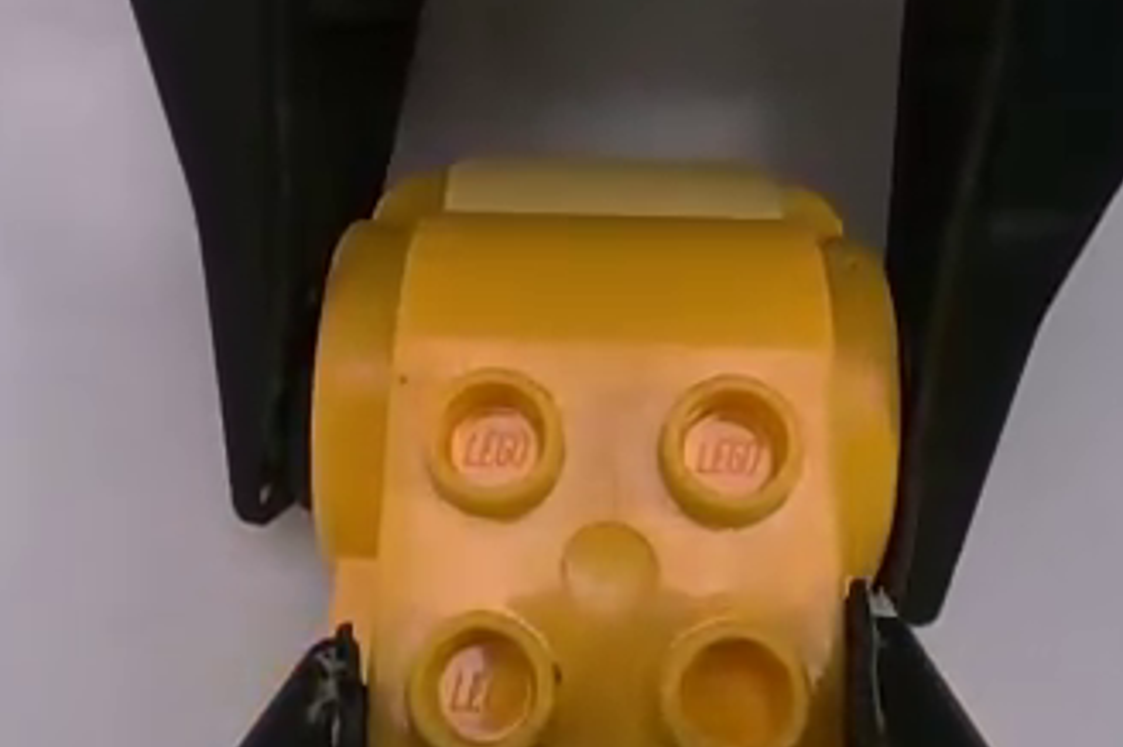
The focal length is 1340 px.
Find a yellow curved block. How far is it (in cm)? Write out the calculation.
Location: (607, 399)
Endpoints: (337, 603), (840, 603)
Span in the image = 840 - 337 = 503 px
True span ≈ 3.8 cm
Distance from the camera = focal length × true span / span in the image = 1340 × 3.8 / 503 = 10.1 cm
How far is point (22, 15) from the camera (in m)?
0.176
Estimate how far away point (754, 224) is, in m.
0.109
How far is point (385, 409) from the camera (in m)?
0.101
